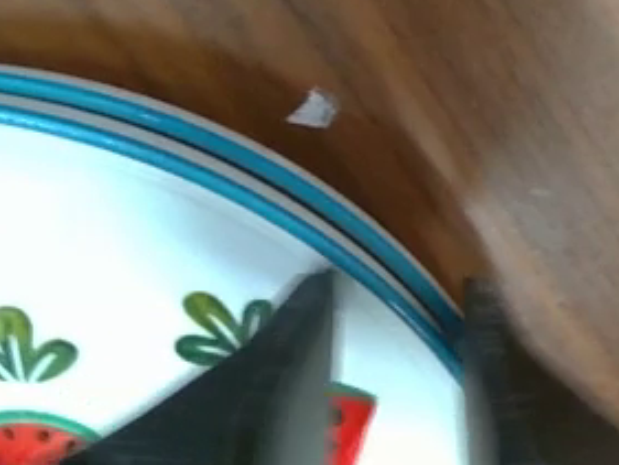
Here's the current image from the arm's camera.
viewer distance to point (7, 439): 18.4cm.
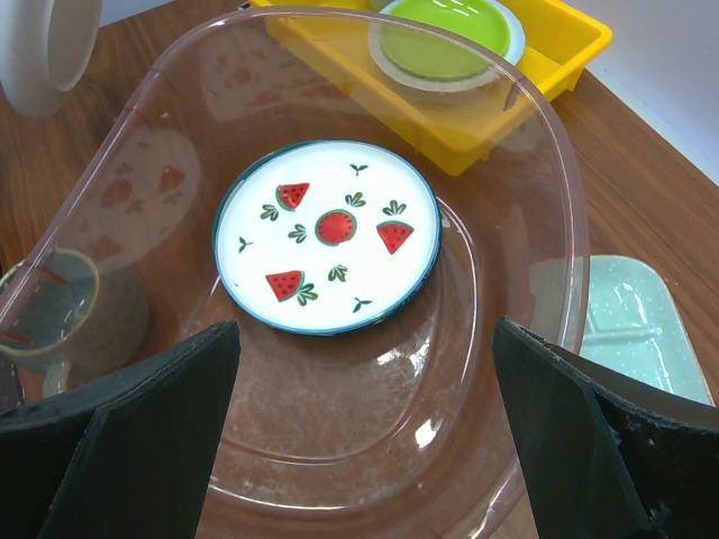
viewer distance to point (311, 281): 38.4cm.
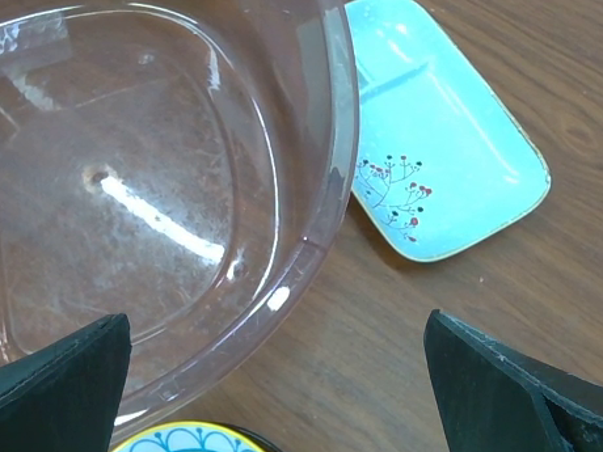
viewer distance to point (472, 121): 40.5cm.
